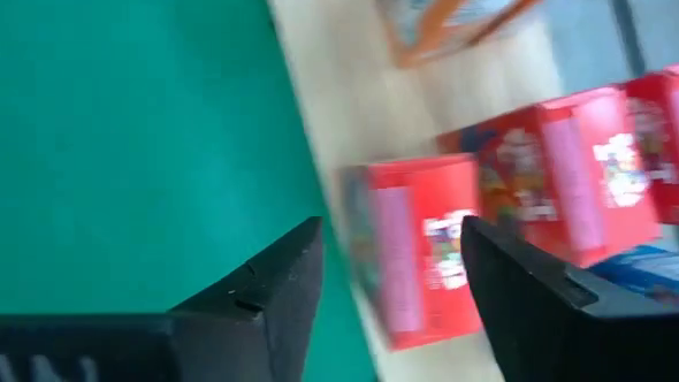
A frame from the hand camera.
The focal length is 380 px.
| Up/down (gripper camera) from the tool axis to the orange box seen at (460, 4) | Up. |
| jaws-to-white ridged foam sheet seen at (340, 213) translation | Not in frame. |
